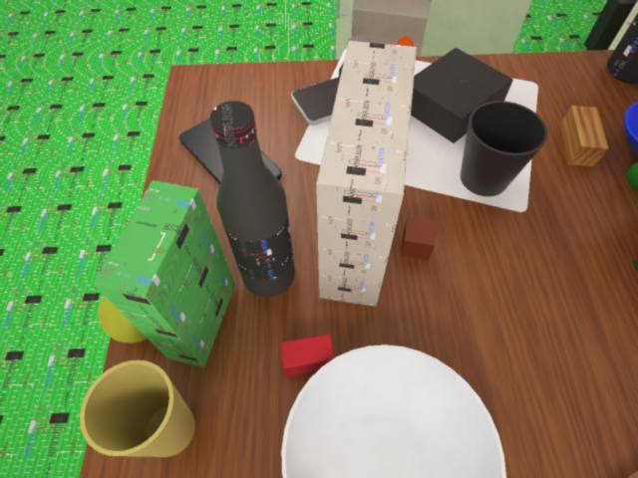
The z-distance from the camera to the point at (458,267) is 498 mm.
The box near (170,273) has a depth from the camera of 327 mm.
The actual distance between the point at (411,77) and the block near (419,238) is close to 177 mm.
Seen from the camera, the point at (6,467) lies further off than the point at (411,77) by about 710 mm.
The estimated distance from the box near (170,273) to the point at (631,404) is 437 mm.
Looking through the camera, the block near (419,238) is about 481 mm away.
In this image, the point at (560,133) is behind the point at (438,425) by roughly 208 mm.
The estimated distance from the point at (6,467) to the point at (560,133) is 1398 mm.
